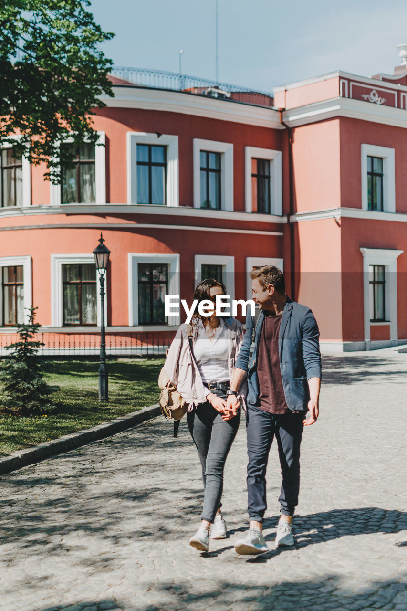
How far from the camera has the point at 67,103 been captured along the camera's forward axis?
667 inches

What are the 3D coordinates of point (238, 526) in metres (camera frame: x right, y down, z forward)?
(0.29, 1.79, 5.56)

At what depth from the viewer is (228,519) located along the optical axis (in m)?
5.79

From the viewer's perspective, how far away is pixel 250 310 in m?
5.02

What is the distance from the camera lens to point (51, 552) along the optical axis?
511 cm

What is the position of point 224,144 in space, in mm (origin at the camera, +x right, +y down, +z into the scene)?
(820, -6290, 26844)

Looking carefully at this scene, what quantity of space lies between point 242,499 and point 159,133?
2054 centimetres

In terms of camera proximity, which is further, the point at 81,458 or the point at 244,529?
the point at 81,458

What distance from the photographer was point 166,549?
5.07 meters

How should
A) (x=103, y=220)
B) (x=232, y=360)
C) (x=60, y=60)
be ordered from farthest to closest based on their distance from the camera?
1. (x=103, y=220)
2. (x=60, y=60)
3. (x=232, y=360)

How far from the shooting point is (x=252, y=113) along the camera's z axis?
1085 inches

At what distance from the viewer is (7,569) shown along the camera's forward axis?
15.6 ft

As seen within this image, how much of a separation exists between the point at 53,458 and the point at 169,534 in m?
3.88

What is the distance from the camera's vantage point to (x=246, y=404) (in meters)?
5.23

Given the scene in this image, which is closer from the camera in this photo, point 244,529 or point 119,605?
point 119,605

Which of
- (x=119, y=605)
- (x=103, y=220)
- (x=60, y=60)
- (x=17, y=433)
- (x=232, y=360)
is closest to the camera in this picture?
(x=119, y=605)

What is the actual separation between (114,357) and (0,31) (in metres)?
12.2

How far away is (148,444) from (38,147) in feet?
34.8

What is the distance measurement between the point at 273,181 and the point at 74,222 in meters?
8.77

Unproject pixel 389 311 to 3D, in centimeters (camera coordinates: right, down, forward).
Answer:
(765, 25, 2833)

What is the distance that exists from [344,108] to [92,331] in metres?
12.8

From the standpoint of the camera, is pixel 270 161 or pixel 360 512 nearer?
pixel 360 512

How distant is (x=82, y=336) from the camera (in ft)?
81.0
